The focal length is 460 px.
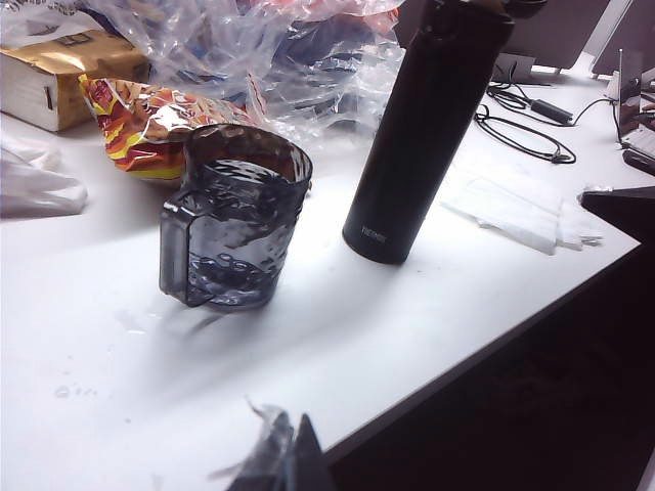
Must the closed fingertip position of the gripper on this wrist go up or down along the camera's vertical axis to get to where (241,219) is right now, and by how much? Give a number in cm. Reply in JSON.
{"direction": "up", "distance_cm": 5.3}

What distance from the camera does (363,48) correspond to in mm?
566

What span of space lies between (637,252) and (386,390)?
485mm

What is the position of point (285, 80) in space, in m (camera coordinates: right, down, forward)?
(-0.061, -0.199, 0.557)

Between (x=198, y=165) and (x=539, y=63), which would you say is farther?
(x=539, y=63)

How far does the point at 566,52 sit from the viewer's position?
1.618m

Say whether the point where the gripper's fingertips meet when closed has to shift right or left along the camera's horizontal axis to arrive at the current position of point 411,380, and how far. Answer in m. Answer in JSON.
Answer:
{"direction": "right", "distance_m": 0.058}

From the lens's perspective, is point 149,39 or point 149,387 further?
point 149,39

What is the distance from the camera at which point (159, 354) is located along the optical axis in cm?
26.1

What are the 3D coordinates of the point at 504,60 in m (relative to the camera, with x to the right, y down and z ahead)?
(0.472, -0.524, 1.314)

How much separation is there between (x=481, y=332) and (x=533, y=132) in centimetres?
69.0

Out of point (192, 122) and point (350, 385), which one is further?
point (192, 122)

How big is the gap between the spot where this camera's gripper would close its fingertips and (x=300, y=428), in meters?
0.159

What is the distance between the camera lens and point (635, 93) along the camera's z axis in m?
1.110

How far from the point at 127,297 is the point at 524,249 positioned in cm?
39.4

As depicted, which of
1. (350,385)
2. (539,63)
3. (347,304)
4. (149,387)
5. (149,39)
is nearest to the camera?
(149,387)

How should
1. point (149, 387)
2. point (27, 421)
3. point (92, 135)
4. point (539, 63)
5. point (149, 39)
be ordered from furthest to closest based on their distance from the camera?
point (539, 63) → point (149, 39) → point (92, 135) → point (149, 387) → point (27, 421)

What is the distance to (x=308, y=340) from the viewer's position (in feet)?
0.990

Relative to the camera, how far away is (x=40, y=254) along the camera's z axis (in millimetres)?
295

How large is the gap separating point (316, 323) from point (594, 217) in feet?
1.600

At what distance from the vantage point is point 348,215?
0.408 metres

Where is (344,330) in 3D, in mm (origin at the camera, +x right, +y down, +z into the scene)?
(6, 58, 319)

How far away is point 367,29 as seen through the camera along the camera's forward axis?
54.9 cm

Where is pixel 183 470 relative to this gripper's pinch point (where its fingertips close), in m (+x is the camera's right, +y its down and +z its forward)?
(-0.061, 0.065, 0.120)

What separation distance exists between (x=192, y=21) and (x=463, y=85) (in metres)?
0.299

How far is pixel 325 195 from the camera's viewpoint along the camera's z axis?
0.467m

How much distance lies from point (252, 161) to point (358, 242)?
0.125m
